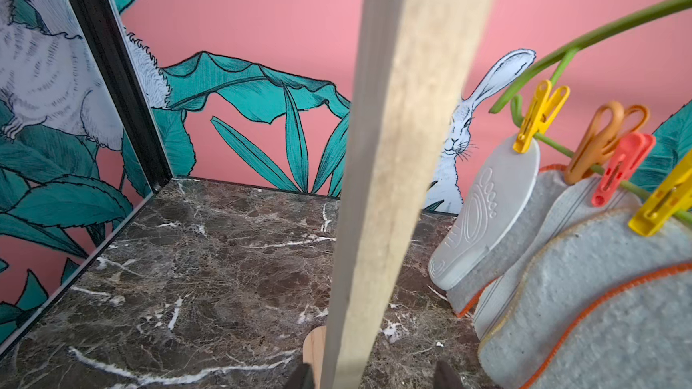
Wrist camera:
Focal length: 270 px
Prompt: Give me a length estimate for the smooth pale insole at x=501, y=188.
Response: Approx. 15.7 centimeters

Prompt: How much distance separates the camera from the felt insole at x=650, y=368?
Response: Approx. 16.2 centimeters

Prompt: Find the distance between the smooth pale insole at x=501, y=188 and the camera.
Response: Approx. 23.7 centimeters

